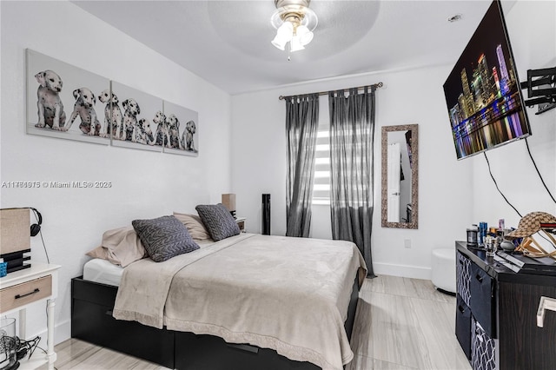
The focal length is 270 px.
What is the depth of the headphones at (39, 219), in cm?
200.8
